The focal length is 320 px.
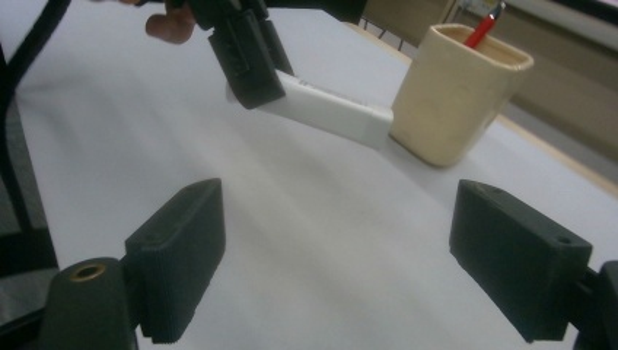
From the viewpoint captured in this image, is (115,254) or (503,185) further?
(503,185)

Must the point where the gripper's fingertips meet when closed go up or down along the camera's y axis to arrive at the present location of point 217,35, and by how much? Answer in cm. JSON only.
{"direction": "up", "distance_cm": 7.1}

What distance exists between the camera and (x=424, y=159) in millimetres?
318

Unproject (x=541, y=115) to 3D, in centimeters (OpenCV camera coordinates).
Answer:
(110.4, -27.9, 148.9)

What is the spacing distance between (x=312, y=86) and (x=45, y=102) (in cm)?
22.2

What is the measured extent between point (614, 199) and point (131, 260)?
50.8cm

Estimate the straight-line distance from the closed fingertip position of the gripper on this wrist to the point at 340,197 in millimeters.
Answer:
144

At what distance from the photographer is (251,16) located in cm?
14.7

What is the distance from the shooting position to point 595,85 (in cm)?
131.0

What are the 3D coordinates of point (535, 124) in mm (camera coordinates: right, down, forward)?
(1094, -242, 1514)

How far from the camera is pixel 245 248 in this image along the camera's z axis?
200 millimetres

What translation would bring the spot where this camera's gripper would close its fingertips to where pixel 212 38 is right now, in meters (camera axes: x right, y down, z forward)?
(-0.054, -0.071, 0.036)

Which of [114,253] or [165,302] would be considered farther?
[114,253]

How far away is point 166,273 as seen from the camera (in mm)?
64

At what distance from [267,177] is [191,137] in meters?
0.072

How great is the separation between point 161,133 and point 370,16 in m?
1.964

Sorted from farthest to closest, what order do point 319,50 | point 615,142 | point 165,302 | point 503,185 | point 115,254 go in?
1. point 615,142
2. point 319,50
3. point 503,185
4. point 115,254
5. point 165,302

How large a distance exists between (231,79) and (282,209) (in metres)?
0.106

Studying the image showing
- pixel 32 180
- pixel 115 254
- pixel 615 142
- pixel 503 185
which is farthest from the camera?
pixel 615 142

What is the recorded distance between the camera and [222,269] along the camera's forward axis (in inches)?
7.31

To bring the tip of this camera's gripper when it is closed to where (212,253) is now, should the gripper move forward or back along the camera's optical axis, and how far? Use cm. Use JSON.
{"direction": "back", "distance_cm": 2.5}

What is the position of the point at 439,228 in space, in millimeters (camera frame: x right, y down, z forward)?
(107, 44, 259)

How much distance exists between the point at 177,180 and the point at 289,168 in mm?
87

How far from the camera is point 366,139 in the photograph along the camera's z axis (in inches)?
6.61

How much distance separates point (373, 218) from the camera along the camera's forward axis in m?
0.248

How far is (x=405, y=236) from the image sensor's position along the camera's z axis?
24.2 centimetres
